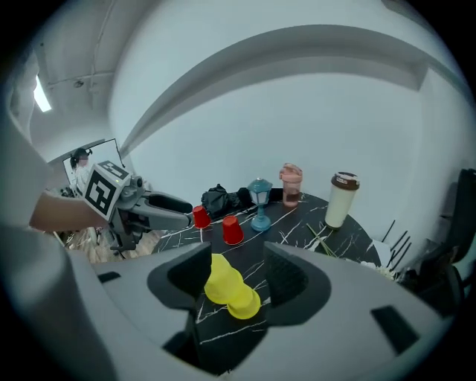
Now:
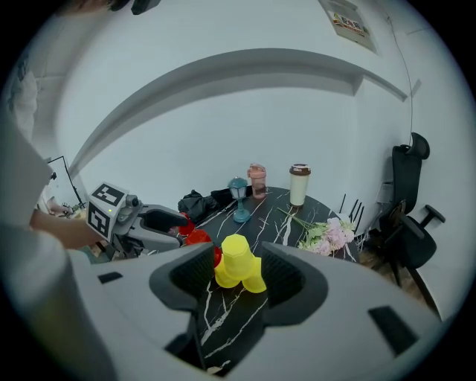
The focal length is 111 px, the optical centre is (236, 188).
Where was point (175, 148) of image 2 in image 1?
[210, 139]
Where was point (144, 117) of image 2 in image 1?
[183, 108]
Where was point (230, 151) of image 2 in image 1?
[265, 146]
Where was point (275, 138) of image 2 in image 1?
[320, 135]
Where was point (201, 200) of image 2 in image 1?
[224, 196]
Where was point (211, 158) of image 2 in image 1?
[244, 152]
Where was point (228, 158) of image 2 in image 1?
[263, 154]
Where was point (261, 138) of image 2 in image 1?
[303, 133]
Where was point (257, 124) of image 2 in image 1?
[299, 117]
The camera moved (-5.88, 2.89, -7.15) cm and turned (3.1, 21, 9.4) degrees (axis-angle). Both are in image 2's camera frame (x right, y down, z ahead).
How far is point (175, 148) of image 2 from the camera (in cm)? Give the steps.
Match in image 1: (210, 139)
Lens distortion: too large to triangulate
Depth ≈ 70.4 cm
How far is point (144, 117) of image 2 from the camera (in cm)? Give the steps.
Match in image 1: (183, 108)
Lens distortion: too large to triangulate
Depth ≈ 61.2 cm
